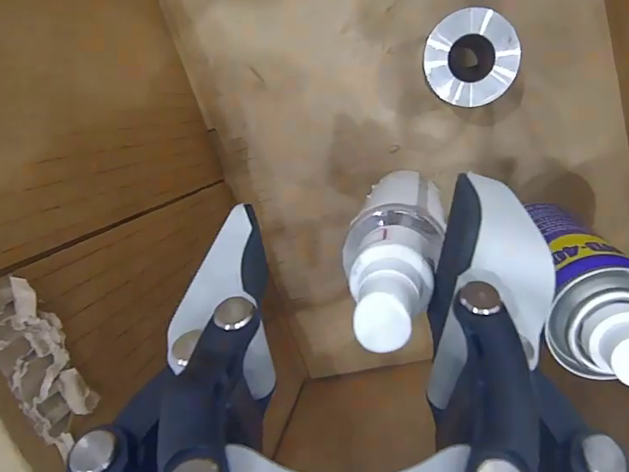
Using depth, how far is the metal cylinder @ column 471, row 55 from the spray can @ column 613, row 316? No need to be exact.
11 centimetres
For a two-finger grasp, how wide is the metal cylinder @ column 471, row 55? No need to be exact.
4 centimetres
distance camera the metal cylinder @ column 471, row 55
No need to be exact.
17 centimetres
